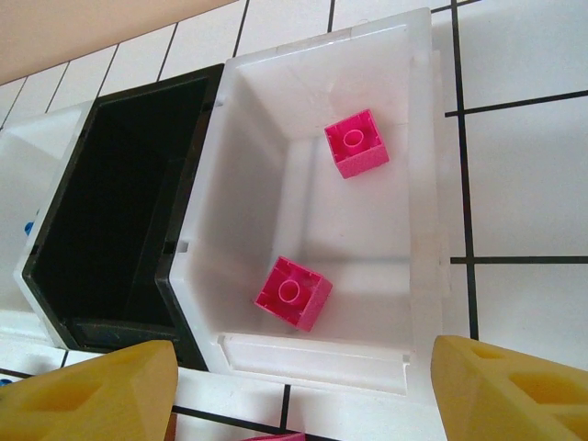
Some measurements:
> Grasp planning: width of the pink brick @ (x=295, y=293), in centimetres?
I'd put it at 3.5cm.
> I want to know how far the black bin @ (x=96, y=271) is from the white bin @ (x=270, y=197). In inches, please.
Somewhere around 5.4in.
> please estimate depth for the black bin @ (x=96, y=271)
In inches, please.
Estimated at 10.2in.
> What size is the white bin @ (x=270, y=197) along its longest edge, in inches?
That's around 7.3in.
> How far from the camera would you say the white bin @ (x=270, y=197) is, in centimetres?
Close to 24.8cm.
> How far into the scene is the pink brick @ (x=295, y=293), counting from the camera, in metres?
Close to 0.210m.
